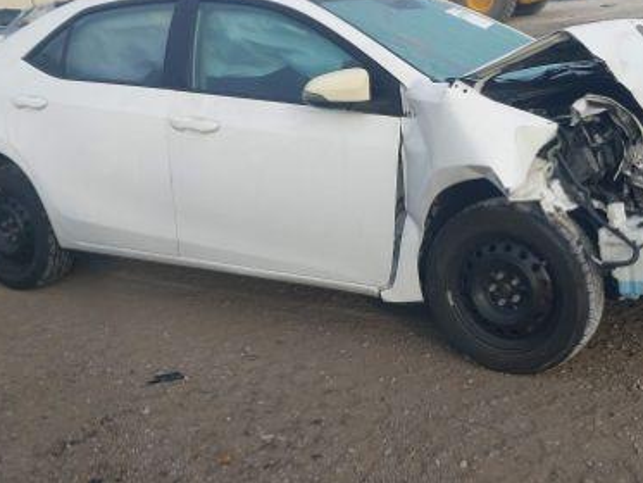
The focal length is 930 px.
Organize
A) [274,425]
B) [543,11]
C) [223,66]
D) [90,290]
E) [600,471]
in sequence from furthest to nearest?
1. [543,11]
2. [90,290]
3. [223,66]
4. [274,425]
5. [600,471]

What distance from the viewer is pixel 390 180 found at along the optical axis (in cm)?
406

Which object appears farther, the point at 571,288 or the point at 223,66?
the point at 223,66

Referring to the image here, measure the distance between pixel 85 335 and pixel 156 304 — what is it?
0.48 metres

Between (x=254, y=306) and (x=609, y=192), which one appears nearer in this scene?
(x=609, y=192)

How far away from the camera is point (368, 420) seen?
152 inches

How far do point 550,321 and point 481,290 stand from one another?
0.33 meters

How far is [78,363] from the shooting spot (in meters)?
4.71

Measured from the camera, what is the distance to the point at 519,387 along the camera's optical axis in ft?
12.9

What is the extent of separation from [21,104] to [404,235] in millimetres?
2483

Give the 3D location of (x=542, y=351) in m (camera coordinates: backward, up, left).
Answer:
(-3.86, -0.46, -0.93)

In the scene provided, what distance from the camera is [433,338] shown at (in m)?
4.48

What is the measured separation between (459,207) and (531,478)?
4.20ft

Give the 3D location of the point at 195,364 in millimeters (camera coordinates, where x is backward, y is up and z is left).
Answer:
(-4539, -589, 599)

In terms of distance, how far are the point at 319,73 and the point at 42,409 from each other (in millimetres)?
1959

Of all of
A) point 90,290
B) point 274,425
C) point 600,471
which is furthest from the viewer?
point 90,290

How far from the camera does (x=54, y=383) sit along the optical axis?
14.8 ft

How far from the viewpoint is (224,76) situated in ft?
15.1

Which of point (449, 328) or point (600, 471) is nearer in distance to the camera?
point (600, 471)

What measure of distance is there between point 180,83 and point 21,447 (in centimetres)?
187

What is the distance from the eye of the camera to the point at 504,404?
12.5 feet

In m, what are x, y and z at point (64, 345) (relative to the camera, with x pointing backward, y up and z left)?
(-4.94, -0.54, 1.32)

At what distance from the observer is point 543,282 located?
3771mm
